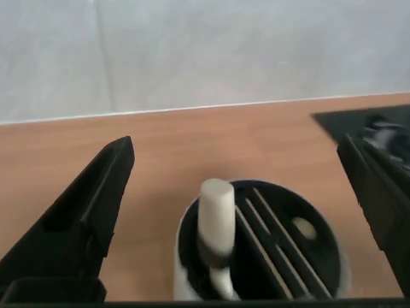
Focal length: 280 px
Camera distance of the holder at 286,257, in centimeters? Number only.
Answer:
22.7
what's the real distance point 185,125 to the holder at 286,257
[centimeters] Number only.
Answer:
48.3
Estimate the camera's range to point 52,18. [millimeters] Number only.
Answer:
515
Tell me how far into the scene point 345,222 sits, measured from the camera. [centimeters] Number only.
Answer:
50.9
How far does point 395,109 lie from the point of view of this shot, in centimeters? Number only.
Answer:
85.0
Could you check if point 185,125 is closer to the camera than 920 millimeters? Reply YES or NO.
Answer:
YES
